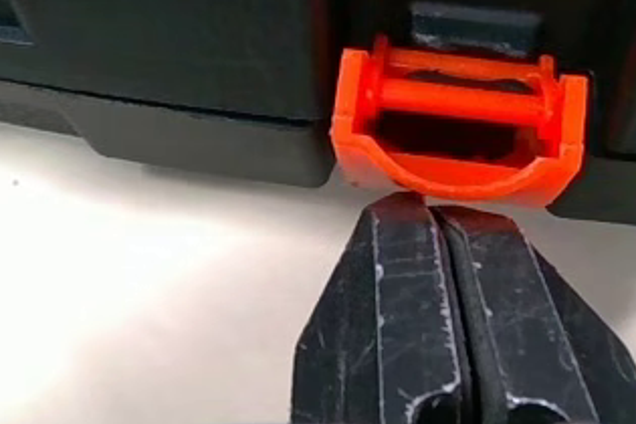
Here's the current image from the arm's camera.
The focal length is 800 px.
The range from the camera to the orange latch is 8 cm.
